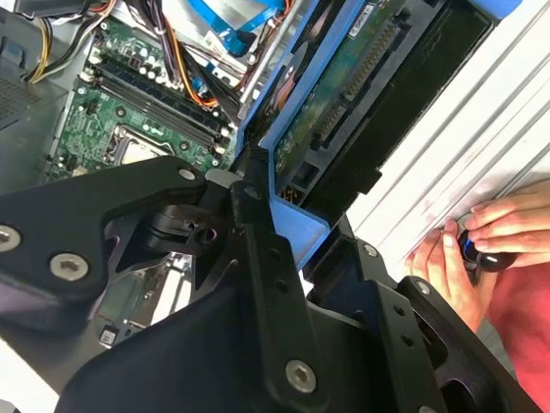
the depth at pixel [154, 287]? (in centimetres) 46.9 centimetres.
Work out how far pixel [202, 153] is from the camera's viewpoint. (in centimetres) 43.3 centimetres.
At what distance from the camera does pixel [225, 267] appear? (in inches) 3.8 inches.
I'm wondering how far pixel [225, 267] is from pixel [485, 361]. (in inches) 2.7 inches.
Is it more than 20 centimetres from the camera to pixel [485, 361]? Nope.
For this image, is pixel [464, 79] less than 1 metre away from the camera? Yep.
